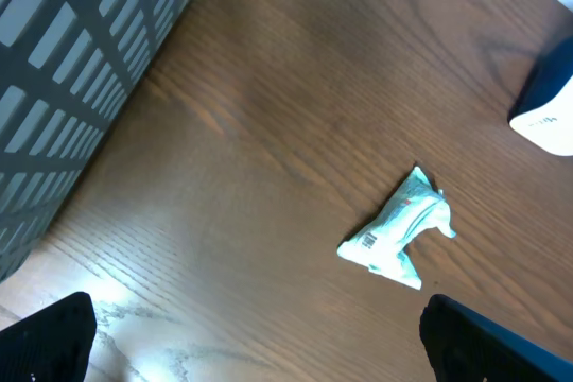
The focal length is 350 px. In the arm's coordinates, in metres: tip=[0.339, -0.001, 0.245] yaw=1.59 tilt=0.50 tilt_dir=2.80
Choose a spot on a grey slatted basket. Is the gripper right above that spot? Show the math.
Grey slatted basket: at (10, 132)
Spot straight below the gripper: (207, 226)
Gap right in the image: about -0.092 m
Gap up in the image: about 0.058 m
Image right, in the arm's axes = (cos(yaw), sin(yaw)) = (cos(1.59), sin(1.59)) = (-0.019, 1.000)
Image up, in the arm's axes = (-sin(yaw), cos(yaw)) = (-1.000, -0.019)
Move = gap right * image right + gap up * image up = -0.092 * (-0.019, 1.000) + 0.058 * (-1.000, -0.019) = (-0.056, -0.093) m
New position = tip + move = (0.339, -0.001) + (-0.056, -0.093) = (0.283, -0.094) m
Length of the move = sqrt((-0.056)^2 + (-0.093)^2) = 0.109 m
Lined up (within 0.02 m)? 0.109 >= 0.02, so no
